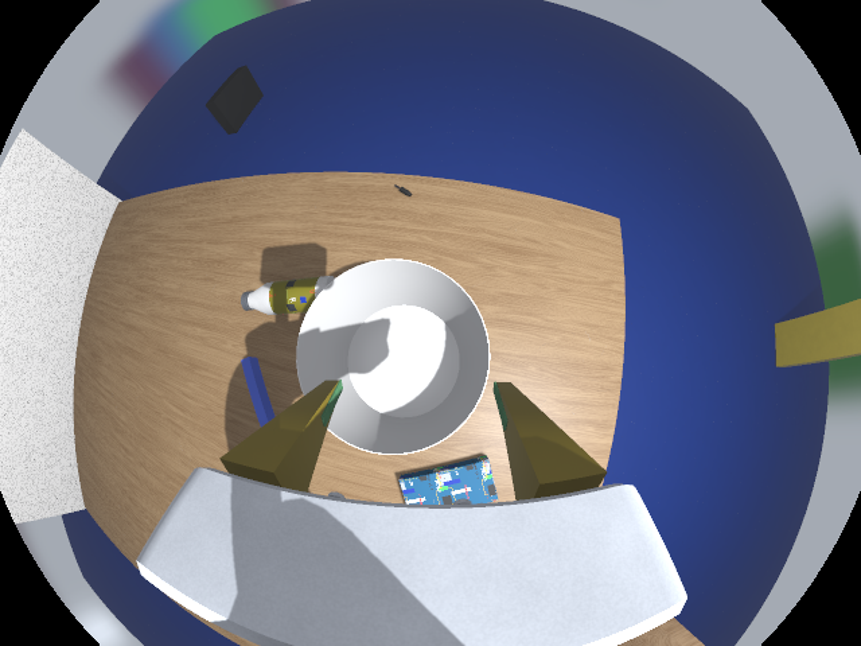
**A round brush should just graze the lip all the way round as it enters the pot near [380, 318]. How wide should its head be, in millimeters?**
~196 mm

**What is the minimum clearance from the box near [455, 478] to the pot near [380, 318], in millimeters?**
~72 mm

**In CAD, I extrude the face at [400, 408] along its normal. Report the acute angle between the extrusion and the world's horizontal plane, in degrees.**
~90°

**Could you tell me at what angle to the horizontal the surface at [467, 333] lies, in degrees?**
~80°

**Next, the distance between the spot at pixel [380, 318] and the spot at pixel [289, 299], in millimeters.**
~131 mm

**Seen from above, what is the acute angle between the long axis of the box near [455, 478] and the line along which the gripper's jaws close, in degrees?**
~14°

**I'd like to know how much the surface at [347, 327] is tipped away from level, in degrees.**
~79°

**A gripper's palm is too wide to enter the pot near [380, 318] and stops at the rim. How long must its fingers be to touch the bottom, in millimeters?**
~114 mm

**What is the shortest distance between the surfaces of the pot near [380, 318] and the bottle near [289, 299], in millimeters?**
~34 mm

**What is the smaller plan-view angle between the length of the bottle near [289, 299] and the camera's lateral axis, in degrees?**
~3°

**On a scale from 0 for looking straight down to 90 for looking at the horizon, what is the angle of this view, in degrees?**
~11°

